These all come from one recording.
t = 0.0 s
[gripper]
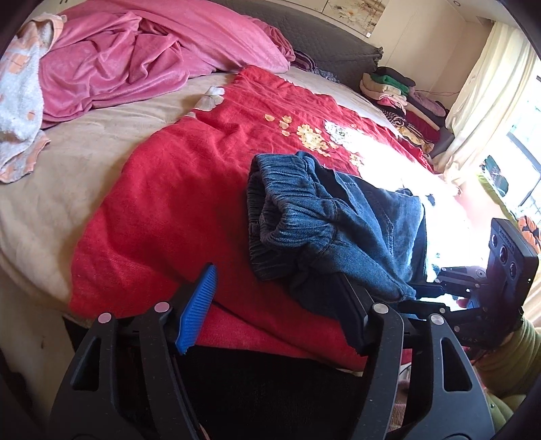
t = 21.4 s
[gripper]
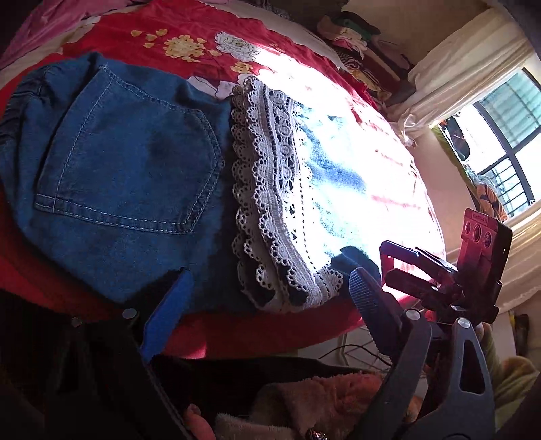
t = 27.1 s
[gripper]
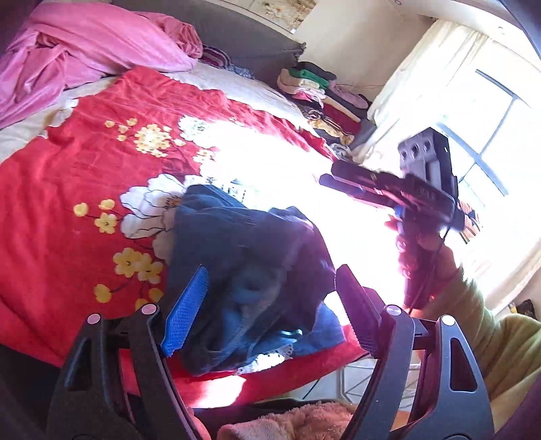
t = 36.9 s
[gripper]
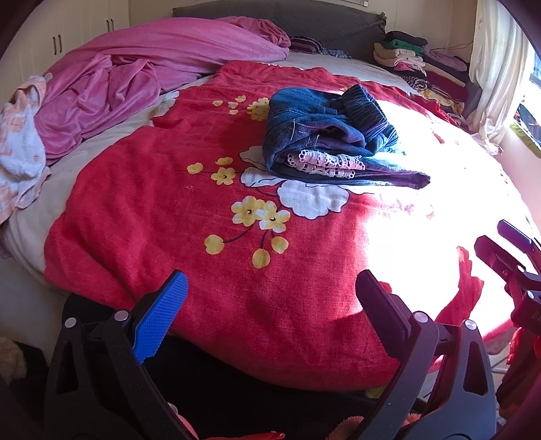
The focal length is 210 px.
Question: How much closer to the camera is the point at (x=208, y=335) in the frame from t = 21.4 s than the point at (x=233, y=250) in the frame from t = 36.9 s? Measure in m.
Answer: 0.041

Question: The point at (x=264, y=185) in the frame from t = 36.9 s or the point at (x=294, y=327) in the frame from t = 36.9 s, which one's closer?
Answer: point at (x=294, y=327) in the frame from t = 36.9 s

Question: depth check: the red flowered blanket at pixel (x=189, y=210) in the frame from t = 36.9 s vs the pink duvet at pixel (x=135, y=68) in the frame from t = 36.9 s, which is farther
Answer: pink duvet

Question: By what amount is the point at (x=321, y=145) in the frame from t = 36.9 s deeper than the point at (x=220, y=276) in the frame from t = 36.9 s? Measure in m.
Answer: 0.034

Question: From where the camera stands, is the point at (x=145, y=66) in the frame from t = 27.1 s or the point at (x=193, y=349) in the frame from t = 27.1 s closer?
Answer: point at (x=193, y=349) in the frame from t = 27.1 s

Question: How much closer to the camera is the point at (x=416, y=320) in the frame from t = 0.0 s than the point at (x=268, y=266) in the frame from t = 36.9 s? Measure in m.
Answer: 0.083

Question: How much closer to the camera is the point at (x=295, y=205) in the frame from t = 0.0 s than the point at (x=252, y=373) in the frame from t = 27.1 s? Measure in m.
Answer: 0.028

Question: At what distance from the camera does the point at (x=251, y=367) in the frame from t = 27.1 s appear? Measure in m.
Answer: 0.137

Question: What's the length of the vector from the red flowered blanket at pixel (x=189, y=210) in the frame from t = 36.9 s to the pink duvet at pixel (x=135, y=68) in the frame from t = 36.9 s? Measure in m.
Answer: 0.508

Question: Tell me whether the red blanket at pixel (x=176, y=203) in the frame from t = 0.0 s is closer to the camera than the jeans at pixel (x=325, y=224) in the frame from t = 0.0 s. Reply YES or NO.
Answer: NO

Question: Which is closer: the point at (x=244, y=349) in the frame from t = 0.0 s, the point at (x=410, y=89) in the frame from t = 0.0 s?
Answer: point at (x=244, y=349) in the frame from t = 0.0 s

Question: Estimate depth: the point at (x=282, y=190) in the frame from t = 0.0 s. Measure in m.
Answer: 0.136

